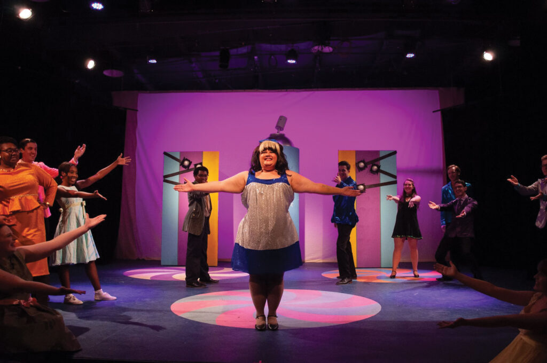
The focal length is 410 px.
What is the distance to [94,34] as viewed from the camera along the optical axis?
6.72 metres

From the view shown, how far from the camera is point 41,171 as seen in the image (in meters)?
3.83

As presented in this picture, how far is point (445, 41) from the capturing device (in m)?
8.11

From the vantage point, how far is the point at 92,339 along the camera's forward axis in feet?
9.84

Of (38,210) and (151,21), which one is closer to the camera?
(38,210)

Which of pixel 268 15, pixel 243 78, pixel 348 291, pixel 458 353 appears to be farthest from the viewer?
pixel 243 78

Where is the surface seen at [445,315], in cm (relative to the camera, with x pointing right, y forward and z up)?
(163, 388, -126)

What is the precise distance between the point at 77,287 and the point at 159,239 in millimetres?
3305

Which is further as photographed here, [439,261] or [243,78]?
[243,78]

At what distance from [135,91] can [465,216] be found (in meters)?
6.91

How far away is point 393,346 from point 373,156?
5.41 meters

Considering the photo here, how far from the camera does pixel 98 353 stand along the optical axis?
2688 millimetres

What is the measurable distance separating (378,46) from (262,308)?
6.62 metres

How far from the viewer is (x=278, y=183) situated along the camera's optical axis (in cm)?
344

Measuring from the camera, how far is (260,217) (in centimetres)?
333

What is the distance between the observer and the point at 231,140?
871 centimetres

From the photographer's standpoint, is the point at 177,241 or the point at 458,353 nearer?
the point at 458,353

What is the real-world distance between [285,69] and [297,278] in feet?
16.4

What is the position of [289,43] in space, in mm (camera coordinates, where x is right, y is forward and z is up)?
(293, 7398, 2483)

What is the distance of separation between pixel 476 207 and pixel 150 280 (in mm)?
4758

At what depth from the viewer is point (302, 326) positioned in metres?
3.42

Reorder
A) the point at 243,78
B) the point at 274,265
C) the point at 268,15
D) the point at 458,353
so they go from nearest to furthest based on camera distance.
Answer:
the point at 458,353, the point at 274,265, the point at 268,15, the point at 243,78

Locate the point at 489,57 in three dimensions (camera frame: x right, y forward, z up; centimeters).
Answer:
(364, 693, 208)
